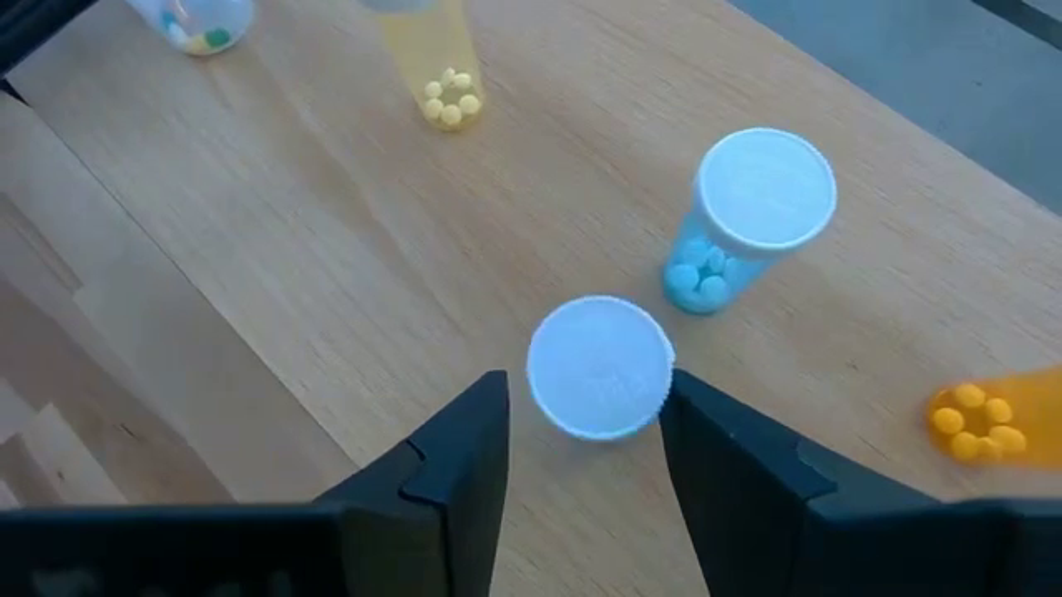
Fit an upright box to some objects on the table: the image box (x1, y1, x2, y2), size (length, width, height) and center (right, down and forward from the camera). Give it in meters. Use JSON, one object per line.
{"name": "clear pill bottle", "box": [662, 128, 836, 315], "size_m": [0.026, 0.025, 0.062], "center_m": [0.048, -0.013, 0.132]}

